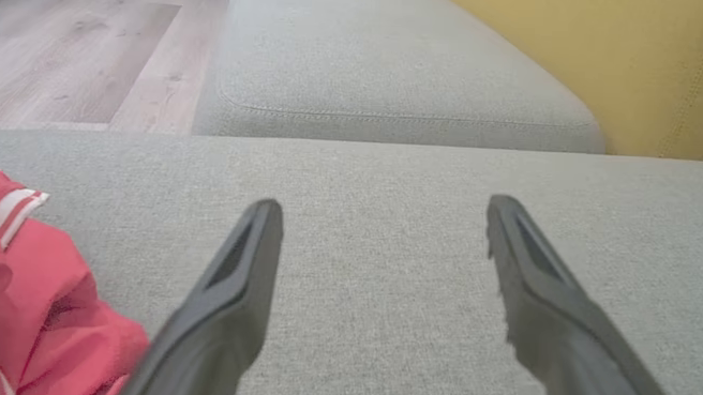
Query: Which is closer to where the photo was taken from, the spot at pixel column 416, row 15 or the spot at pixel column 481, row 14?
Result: Pretty sure it's the spot at pixel column 416, row 15.
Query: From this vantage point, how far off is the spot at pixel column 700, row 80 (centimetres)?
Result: Depth: 63.1 centimeters.
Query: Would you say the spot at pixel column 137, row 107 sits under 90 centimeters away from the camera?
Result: no
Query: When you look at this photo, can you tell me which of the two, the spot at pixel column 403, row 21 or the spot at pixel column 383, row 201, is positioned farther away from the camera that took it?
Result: The spot at pixel column 403, row 21 is deeper.
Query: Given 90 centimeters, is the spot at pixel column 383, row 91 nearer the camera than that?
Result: yes
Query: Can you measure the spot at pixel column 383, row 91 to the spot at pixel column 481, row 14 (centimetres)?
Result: Around 70.7 centimeters.
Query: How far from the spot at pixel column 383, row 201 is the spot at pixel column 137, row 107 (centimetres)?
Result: I get 113.6 centimeters.
